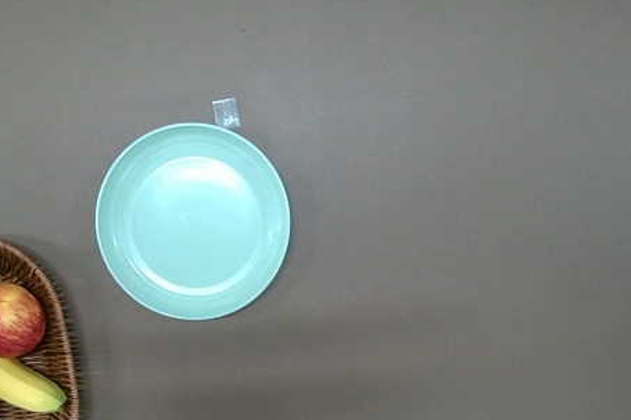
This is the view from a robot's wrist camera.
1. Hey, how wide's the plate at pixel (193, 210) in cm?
19.4
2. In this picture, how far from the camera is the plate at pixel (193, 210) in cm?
55.5
